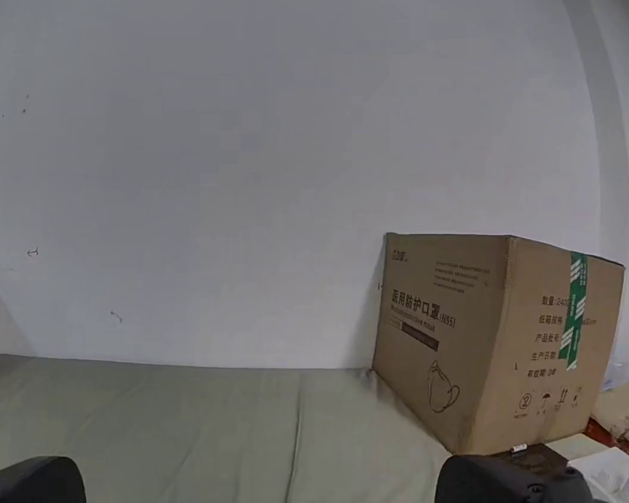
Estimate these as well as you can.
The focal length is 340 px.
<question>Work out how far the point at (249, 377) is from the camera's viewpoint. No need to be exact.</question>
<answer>99 centimeters</answer>
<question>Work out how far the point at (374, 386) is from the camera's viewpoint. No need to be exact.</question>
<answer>101 centimeters</answer>
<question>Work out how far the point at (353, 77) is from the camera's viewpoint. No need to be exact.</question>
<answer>113 centimeters</answer>
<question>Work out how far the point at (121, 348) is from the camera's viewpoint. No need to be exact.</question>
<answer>99 centimeters</answer>
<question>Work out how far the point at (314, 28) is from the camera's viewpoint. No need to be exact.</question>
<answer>109 centimeters</answer>
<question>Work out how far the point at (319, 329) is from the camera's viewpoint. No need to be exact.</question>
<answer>115 centimeters</answer>
